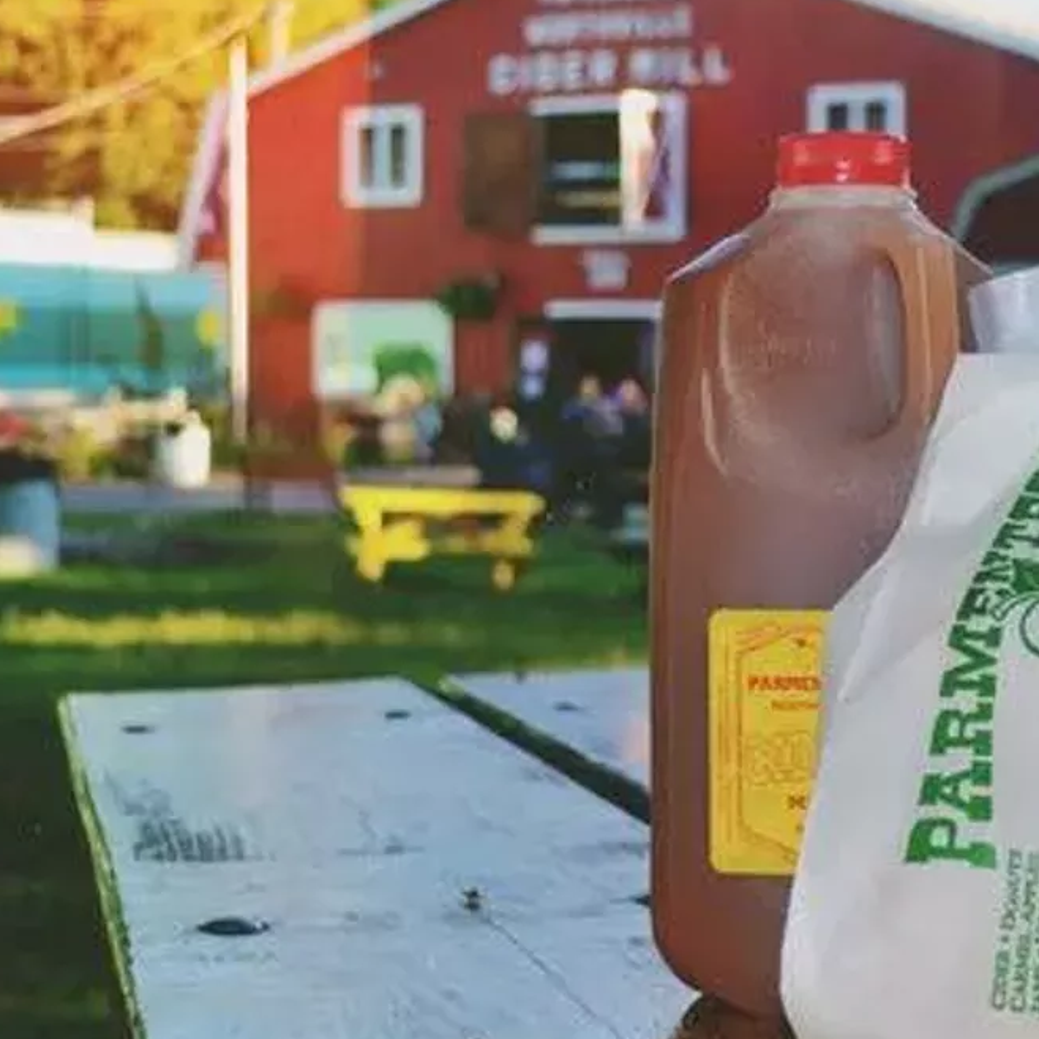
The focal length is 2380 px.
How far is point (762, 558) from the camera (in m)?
0.818
